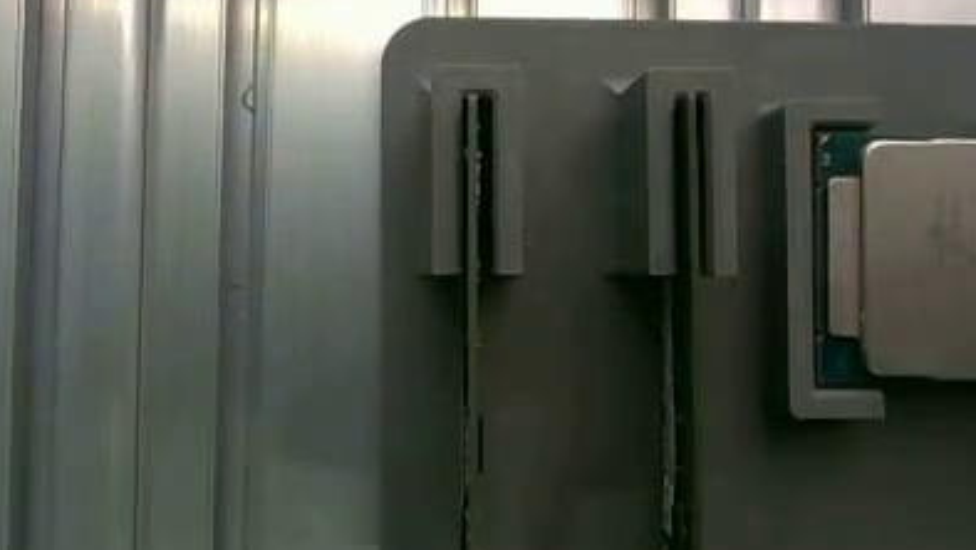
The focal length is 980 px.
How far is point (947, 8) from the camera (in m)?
0.197
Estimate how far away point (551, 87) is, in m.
0.188
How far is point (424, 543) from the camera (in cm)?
18.3
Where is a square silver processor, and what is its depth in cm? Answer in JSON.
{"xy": [962, 216], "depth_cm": 17.4}
